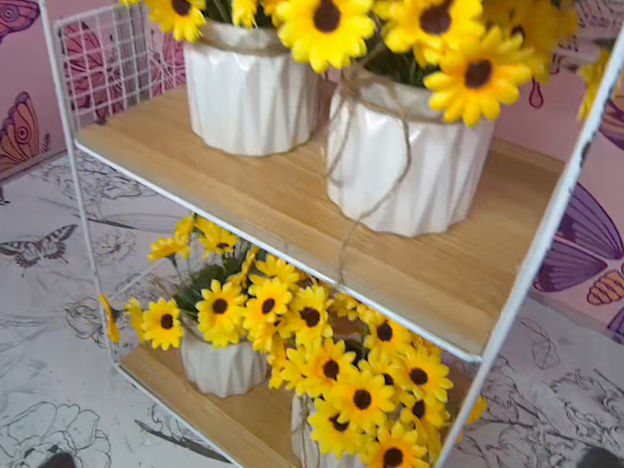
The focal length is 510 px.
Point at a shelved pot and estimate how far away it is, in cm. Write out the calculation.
Pixel: (432, 194)
Edge pixels: (383, 231), (419, 88)
Apparent size = √((419 - 383)² + (231 - 88)²) = 147 px
Real size ≈ 7.7 cm
Depth = focal length · real size / apparent size = 510 · 7.7 / 147 = 26.7 cm
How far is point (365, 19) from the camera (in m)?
0.198
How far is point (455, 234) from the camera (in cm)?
28.7
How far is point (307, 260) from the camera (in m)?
0.268
